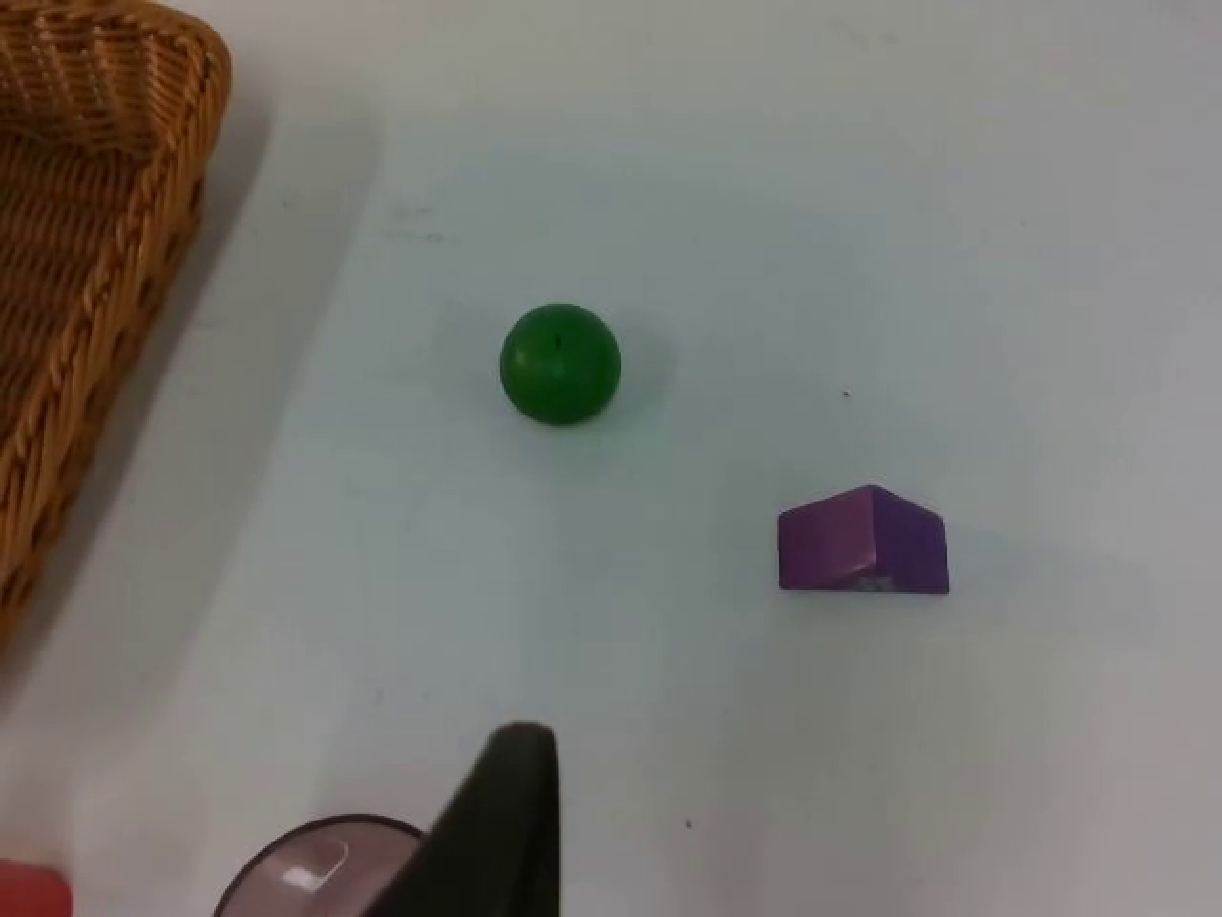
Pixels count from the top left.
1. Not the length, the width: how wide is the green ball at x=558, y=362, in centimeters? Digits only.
4
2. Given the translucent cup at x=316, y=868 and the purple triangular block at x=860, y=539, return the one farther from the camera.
purple triangular block
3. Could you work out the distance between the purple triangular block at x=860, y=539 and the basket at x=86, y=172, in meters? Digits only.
0.35
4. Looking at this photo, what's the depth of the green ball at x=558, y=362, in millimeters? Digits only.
414
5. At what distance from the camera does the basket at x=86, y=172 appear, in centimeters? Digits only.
48
